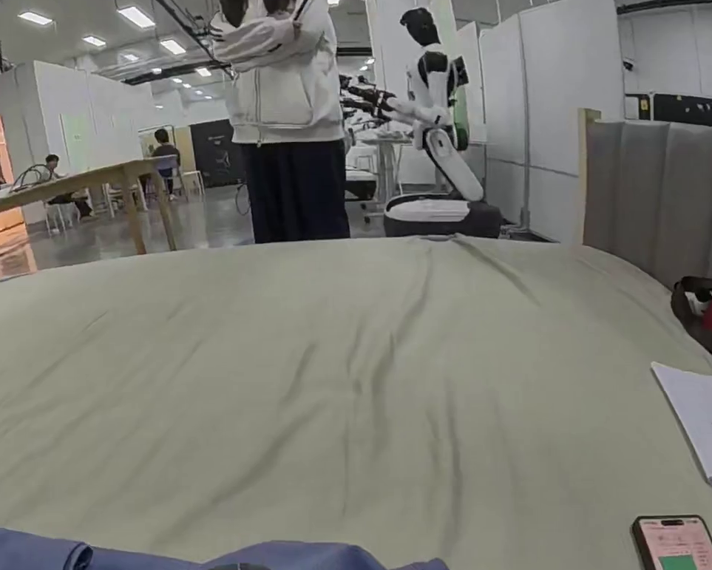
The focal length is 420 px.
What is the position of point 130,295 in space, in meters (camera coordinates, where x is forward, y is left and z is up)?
(0.736, 0.431, -0.005)

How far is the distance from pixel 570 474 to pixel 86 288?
94.3 centimetres

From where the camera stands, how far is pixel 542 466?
0.317 meters

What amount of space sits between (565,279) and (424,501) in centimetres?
66.4

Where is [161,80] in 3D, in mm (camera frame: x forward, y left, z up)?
(6567, 3123, 3872)

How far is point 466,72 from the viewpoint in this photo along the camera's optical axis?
2381 mm

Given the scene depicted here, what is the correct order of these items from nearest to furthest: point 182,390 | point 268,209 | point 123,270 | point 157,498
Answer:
point 157,498
point 182,390
point 123,270
point 268,209

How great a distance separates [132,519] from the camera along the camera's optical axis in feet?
0.772

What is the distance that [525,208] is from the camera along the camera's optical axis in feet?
10.956

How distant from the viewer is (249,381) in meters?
0.425

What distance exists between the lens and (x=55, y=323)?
0.617m

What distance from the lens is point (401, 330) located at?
1.826ft

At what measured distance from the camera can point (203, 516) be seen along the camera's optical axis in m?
0.248

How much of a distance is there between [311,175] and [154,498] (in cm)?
122.6

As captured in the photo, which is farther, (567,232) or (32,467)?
(567,232)

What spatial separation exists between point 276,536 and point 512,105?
3.776 meters

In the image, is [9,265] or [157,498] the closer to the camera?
[157,498]

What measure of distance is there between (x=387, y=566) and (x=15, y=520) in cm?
28.8

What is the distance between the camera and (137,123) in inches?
259.63

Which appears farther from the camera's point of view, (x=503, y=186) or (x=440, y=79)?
(x=503, y=186)

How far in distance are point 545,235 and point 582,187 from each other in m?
2.182

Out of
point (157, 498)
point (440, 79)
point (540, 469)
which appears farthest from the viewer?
point (440, 79)

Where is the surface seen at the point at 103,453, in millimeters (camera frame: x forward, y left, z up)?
(300, 221, -144)
